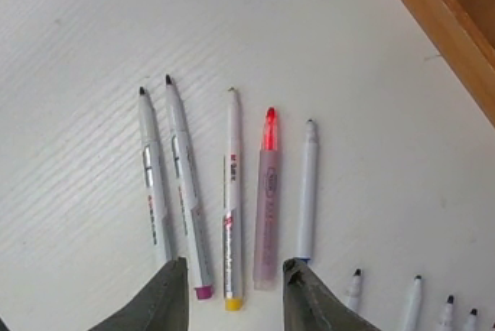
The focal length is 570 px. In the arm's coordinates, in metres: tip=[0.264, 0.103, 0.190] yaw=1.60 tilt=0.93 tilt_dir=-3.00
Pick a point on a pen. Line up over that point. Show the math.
Pen: at (189, 197)
Spot straight below the gripper: (282, 244)
Offset right in the image: about -0.054 m
Offset up in the image: about 0.028 m
Image right, in the arm's axes = (cos(yaw), sin(yaw)) = (cos(1.60), sin(1.60)) = (-0.029, 1.000)
Image up, in the arm's axes = (-sin(yaw), cos(yaw)) = (-1.000, -0.029)
Move = offset right * image right + offset up * image up = -0.054 * (-0.029, 1.000) + 0.028 * (-1.000, -0.029) = (-0.026, -0.055) m
Target = tip + move = (0.264, 0.103) + (-0.026, -0.055) = (0.238, 0.048) m
Distance to move = sqrt((-0.026)^2 + (-0.055)^2) = 0.061 m
Already lined up (within 0.02 m)? 0.061 >= 0.02, so no
